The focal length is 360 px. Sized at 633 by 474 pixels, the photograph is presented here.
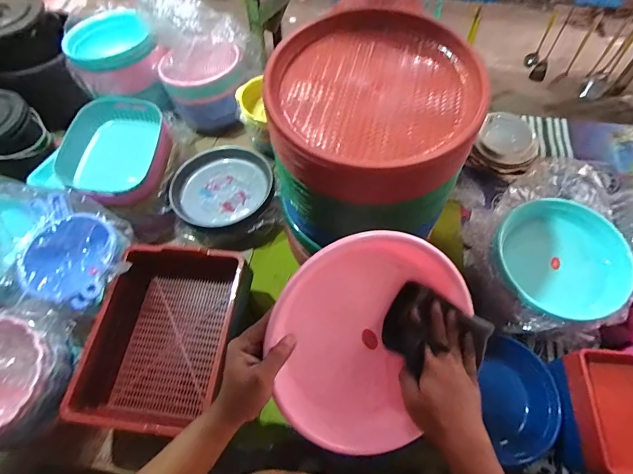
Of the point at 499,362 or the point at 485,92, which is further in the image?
the point at 499,362

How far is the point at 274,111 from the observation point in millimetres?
623

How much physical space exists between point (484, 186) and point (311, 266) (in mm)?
889

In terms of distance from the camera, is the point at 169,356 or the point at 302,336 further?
the point at 169,356

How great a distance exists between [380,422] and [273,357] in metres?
0.193

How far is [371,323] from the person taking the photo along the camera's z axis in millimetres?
512

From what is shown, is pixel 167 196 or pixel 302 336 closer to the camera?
pixel 302 336

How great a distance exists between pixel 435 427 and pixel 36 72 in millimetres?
1940

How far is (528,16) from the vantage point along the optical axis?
2.018 metres

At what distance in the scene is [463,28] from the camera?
5.107 feet

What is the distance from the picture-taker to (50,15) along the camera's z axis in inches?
64.18

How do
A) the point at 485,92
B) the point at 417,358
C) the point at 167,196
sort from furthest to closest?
the point at 167,196 → the point at 485,92 → the point at 417,358

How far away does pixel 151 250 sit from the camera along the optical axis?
33.94 inches

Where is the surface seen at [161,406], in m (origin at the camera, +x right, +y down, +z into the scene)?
(-0.334, 0.367, 0.792)

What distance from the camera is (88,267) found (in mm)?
819

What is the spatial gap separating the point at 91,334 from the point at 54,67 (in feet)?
4.392

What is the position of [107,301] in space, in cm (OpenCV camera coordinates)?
(-46.4, 14.3, 81.8)

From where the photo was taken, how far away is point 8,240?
0.879 meters

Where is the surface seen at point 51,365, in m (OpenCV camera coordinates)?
(-0.517, 0.253, 0.720)

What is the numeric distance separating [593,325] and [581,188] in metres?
0.332

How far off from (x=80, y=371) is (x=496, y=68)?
2.564m

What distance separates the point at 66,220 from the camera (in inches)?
35.65

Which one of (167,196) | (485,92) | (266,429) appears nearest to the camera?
(485,92)
